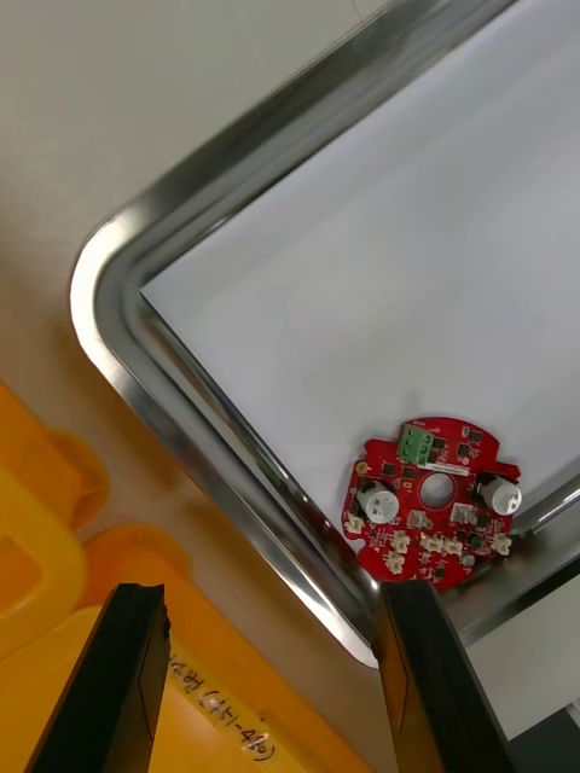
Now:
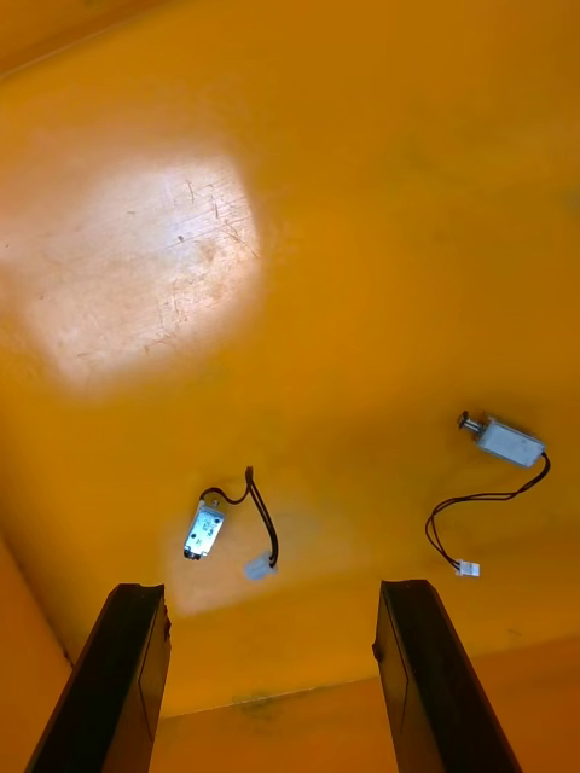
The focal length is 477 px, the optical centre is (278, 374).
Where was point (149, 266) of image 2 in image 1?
out of view
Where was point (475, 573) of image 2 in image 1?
out of view
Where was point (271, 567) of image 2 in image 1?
out of view
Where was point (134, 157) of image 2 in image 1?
out of view
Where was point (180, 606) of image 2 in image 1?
out of view
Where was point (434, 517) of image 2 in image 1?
out of view
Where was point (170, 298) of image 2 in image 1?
out of view
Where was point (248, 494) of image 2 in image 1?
out of view
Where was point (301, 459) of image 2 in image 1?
out of view
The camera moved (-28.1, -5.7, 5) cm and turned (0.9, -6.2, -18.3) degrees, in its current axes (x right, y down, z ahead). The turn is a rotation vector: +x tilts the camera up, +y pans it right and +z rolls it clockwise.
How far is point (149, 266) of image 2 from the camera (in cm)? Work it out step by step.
Match in image 1: out of view, so can't triangulate
Depth by eye ≈ 16.6 cm
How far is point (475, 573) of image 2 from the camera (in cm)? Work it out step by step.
Match in image 1: out of view, so can't triangulate
Depth by eye ≈ 17.8 cm
